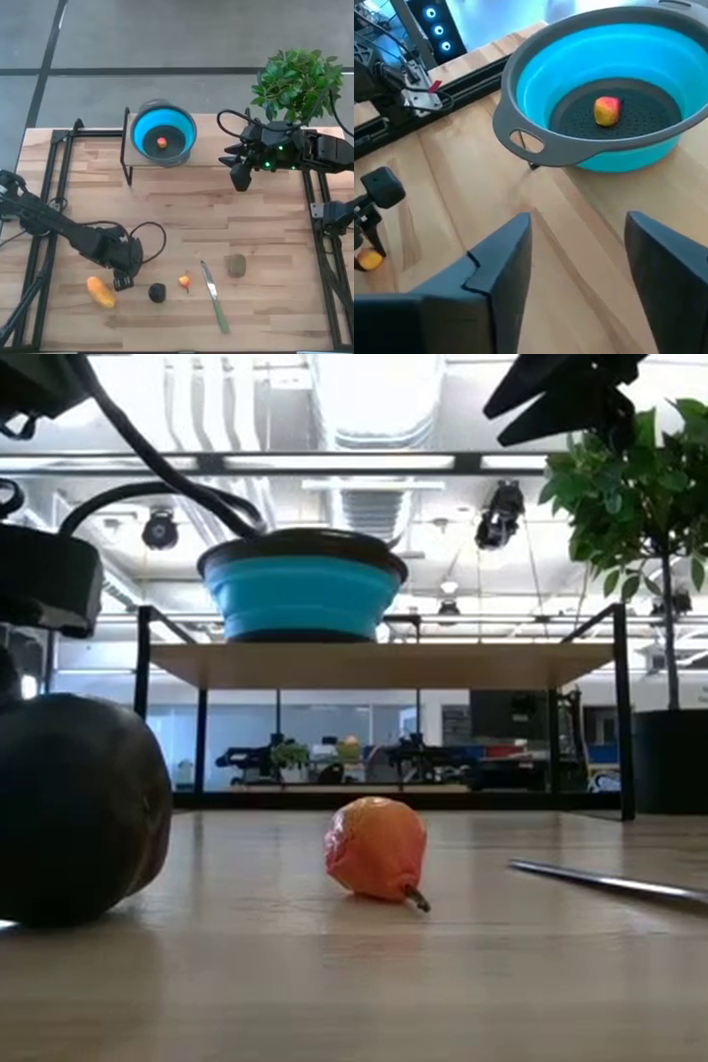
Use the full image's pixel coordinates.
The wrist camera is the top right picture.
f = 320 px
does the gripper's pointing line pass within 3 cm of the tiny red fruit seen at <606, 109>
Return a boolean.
false
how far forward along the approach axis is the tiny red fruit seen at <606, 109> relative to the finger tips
9.2 in or so.
